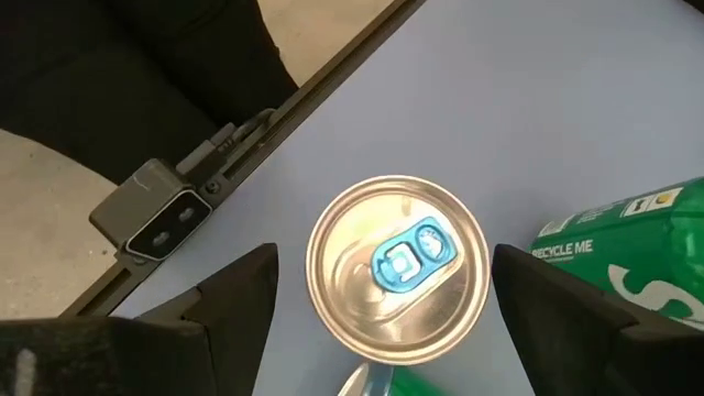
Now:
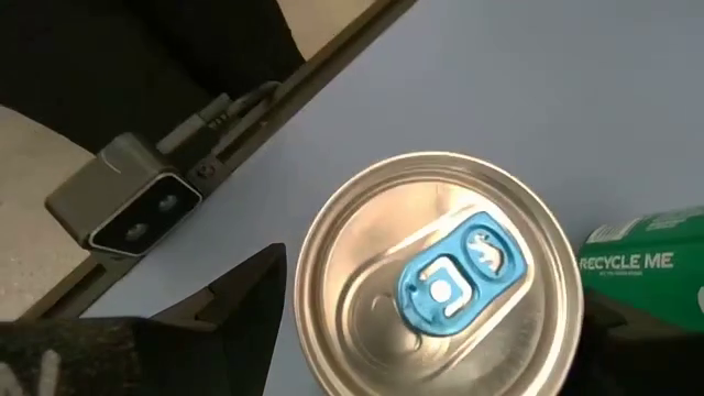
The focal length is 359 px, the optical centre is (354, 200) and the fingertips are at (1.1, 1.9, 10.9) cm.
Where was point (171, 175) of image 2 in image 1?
[189, 191]
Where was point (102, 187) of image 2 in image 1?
[135, 203]
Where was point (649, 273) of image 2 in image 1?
[578, 257]
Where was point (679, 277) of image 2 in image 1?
[596, 258]
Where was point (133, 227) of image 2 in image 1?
[158, 235]
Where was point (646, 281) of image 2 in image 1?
[574, 263]
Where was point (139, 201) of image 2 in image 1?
[164, 213]
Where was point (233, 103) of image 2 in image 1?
[237, 130]
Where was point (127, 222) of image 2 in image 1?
[154, 231]
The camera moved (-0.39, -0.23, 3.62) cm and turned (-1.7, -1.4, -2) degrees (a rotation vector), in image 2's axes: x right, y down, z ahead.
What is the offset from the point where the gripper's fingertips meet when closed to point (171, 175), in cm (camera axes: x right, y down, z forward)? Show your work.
Same point in image 1: (189, 191)
Lens distortion: small
With the camera's turn undone = (189, 191) rotated by (1.7, 1.4, 2) degrees = (200, 175)
Shift in x = 200 - 171 = 29 px
Pixels from centre = 200 - 354 = -154 px
Depth = (focal length × move right - pixels from centre × move ahead) / shift = (359 × (-0.39) - (-154) × 3.62) / 29 = (-140.01 - (-557.48)) / 29 = 417.47 / 29 = 14.4 cm
Right of the camera = (x - centre x) × depth / focal length = (171 - 354) × 14.4 / 359 = -7.3 cm
Down from the camera = (y - centre y) × depth / focal length = (175 - 200) × 14.4 / 359 = -1.0 cm
From the fingertips = (right, down, depth) - fingertips = (-7.3, -1.0, 14.4) - (1.1, 1.9, 10.9) = (-8.4, -2.9, 3.5) cm
Would closing now pinch that exact spot? no
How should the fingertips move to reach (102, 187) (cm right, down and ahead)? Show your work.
Same point in image 1: (135, 203)
Lens distortion: small
With the camera's turn undone = (135, 203) rotated by (1.7, 1.4, 2) degrees = (147, 185)
Shift in x = 147 - 102 = 45 px
Pixels from centre = 147 - 354 = -207 px
Depth = (focal length × move right - pixels from centre × move ahead) / shift = (359 × (-0.39) - (-207) × 3.62) / 45 = (-140.01 - (-749.34)) / 45 = 609.33 / 45 = 13.5 cm
Right of the camera = (x - centre x) × depth / focal length = (102 - 354) × 13.5 / 359 = -9.5 cm
Down from the camera = (y - centre y) × depth / focal length = (187 - 200) × 13.5 / 359 = -0.5 cm
From the fingertips = (right, down, depth) - fingertips = (-9.5, -0.5, 13.5) - (1.1, 1.9, 10.9) = (-10.6, -2.4, 2.6) cm
Would closing now pinch that exact spot? no
